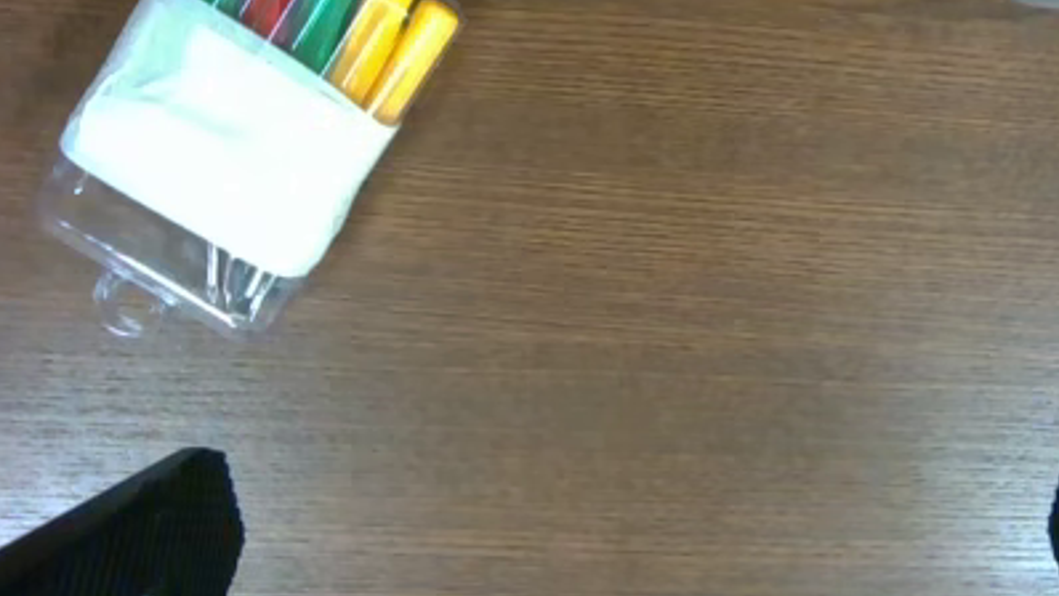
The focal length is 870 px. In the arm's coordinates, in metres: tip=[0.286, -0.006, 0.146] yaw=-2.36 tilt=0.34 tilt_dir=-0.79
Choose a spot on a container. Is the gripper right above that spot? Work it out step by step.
Container: pixel (286, 38)
Going straight down, the gripper lands at: (646, 240)
Error right in the image ~ -0.093 m
Error up in the image ~ 0.056 m
Image right, in the arm's axes = (cos(yaw), sin(yaw)) = (cos(-2.36), sin(-2.36)) = (-0.710, -0.704)
Image up, in the arm's axes = (-sin(yaw), cos(yaw)) = (0.704, -0.710)
Move = error right * image right + error up * image up = -0.093 * (-0.710, -0.704) + 0.056 * (0.704, -0.710) = (0.105, 0.026) m
Target = tip + move = (0.286, -0.006) + (0.105, 0.026) = (0.391, 0.020) m
Length of the move = sqrt(0.105**2 + 0.026**2) = 0.108 m
Lined up (within 0.02 m)? 0.108 >= 0.02, so no
